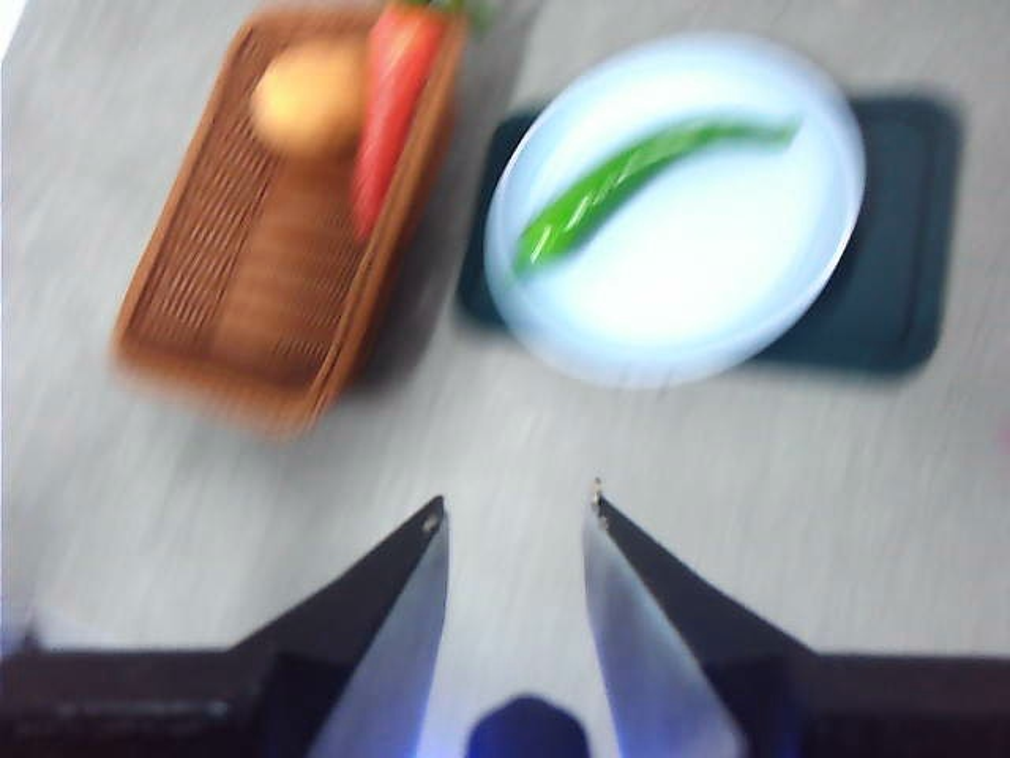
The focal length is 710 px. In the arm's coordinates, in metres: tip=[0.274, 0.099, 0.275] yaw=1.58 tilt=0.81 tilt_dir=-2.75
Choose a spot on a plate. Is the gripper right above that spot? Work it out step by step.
Plate: at (723, 248)
Spot straight below the gripper: (710, 616)
Error right in the image ~ 0.028 m
Error up in the image ~ 0.188 m
Image right, in the arm's axes = (cos(yaw), sin(yaw)) = (cos(1.58), sin(1.58)) = (-0.009, 1.000)
Image up, in the arm's axes = (-sin(yaw), cos(yaw)) = (-1.000, -0.009)
Move = error right * image right + error up * image up = 0.028 * (-0.009, 1.000) + 0.188 * (-1.000, -0.009) = (-0.188, 0.026) m
Goal = tip + move = (0.274, 0.099) + (-0.188, 0.026) = (0.086, 0.125) m
Distance to move = sqrt((-0.188)**2 + 0.026**2) = 0.190 m
Lined up (within 0.02 m)? 0.190 >= 0.02, so no
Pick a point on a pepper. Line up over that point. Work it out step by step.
Pepper: at (584, 206)
Spot straight below the gripper: (710, 616)
Error right in the image ~ -0.042 m
Error up in the image ~ 0.215 m
Image right, in the arm's axes = (cos(yaw), sin(yaw)) = (cos(1.58), sin(1.58)) = (-0.009, 1.000)
Image up, in the arm's axes = (-sin(yaw), cos(yaw)) = (-1.000, -0.009)
Move = error right * image right + error up * image up = -0.042 * (-0.009, 1.000) + 0.215 * (-1.000, -0.009) = (-0.215, -0.044) m
Goal = tip + move = (0.274, 0.099) + (-0.215, -0.044) = (0.059, 0.055) m
Distance to move = sqrt((-0.215)**2 + (-0.044)**2) = 0.219 m
Lined up before moving (within 0.02 m)? 0.219 >= 0.02, so no
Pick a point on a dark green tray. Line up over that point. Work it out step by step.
Dark green tray: at (875, 316)
Spot straight below the gripper: (710, 616)
Error right in the image ~ 0.094 m
Error up in the image ~ 0.138 m
Image right, in the arm's axes = (cos(yaw), sin(yaw)) = (cos(1.58), sin(1.58)) = (-0.009, 1.000)
Image up, in the arm's axes = (-sin(yaw), cos(yaw)) = (-1.000, -0.009)
Move = error right * image right + error up * image up = 0.094 * (-0.009, 1.000) + 0.138 * (-1.000, -0.009) = (-0.139, 0.093) m
Goal = tip + move = (0.274, 0.099) + (-0.139, 0.093) = (0.135, 0.192) m
Distance to move = sqrt((-0.139)**2 + 0.093**2) = 0.167 m
Lined up before moving (within 0.02 m)? 0.167 >= 0.02, so no
